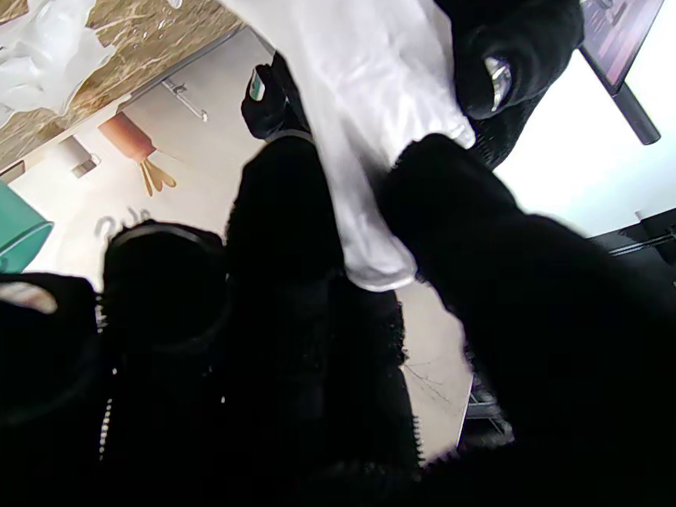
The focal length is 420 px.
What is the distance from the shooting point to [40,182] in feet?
2.091

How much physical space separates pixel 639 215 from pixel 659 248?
0.244m

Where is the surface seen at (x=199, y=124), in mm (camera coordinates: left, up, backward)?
(296, 276, -870)

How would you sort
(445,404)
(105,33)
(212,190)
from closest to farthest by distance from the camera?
(105,33) → (212,190) → (445,404)

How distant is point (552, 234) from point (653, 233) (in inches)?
144.54

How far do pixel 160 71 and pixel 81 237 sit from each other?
0.338 metres

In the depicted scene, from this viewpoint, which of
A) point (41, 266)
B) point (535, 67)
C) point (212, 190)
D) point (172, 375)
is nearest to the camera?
point (172, 375)

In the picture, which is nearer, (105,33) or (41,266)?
(105,33)

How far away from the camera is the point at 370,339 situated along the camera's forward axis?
10.4 centimetres

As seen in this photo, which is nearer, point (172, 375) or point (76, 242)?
point (172, 375)

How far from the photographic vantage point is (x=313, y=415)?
0.089 meters

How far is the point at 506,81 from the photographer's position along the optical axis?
0.430ft

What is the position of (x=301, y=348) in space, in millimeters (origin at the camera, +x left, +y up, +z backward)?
(8, -20, -89)

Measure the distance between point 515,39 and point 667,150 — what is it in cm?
309.0

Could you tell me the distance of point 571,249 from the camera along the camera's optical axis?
6.6 centimetres

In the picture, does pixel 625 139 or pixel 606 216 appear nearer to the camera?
pixel 625 139

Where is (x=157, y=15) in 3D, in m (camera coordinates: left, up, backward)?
(0.240, 0.320, -0.533)

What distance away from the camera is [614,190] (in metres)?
2.904

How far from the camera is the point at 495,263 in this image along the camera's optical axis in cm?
7.0

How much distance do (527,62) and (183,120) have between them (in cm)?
84.0

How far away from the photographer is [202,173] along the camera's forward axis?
2.747 feet

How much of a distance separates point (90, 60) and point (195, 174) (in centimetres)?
36.5

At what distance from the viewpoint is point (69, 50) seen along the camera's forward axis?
369 millimetres
